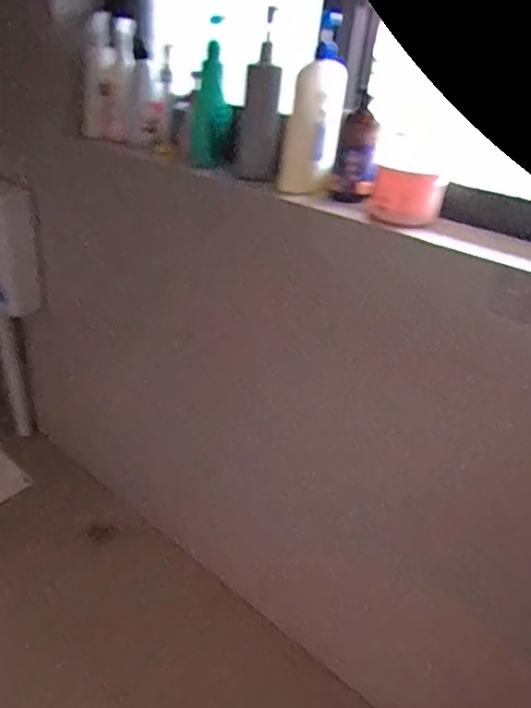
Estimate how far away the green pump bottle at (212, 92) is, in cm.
109.1
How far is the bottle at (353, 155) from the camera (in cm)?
95.0
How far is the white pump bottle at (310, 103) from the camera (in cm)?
94.2
